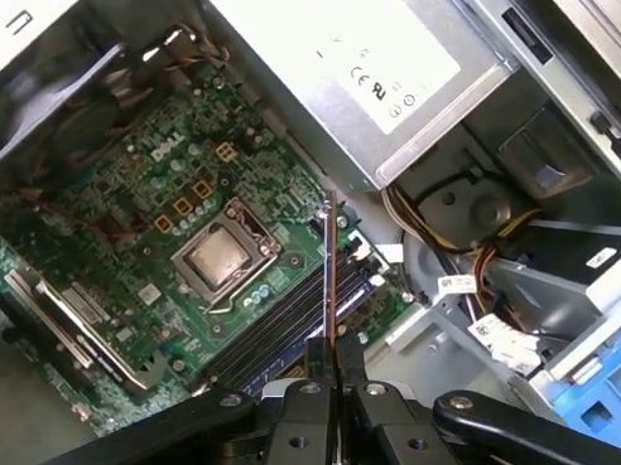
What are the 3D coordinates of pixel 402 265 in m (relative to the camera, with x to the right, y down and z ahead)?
(0.065, 0.023, 0.362)

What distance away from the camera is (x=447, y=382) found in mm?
388

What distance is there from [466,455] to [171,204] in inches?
11.38

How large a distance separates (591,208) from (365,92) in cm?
14.2

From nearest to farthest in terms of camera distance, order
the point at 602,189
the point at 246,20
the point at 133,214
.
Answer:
the point at 246,20 < the point at 602,189 < the point at 133,214

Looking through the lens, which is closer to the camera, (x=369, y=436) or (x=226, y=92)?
(x=369, y=436)

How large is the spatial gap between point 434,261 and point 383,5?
8.42 inches

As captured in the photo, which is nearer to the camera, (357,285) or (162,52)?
(162,52)

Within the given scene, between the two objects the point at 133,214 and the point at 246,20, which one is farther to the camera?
the point at 133,214

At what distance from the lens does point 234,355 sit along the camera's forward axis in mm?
358

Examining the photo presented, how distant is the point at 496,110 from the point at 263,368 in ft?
0.76

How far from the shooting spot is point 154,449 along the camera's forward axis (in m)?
0.09

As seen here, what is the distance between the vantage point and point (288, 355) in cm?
34.9

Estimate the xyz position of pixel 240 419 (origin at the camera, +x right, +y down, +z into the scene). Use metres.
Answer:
(-0.015, 0.039, 0.106)

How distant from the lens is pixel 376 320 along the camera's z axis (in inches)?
14.40

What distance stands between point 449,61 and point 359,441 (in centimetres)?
16.3

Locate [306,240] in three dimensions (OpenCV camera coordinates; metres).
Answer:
(-0.003, 0.005, 0.360)

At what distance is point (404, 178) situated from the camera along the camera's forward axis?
14.49 inches

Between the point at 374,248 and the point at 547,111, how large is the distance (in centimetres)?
16.8

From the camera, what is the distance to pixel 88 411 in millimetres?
362

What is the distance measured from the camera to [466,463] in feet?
0.35

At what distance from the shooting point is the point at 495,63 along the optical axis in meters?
0.21

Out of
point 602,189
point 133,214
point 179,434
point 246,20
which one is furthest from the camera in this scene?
point 133,214
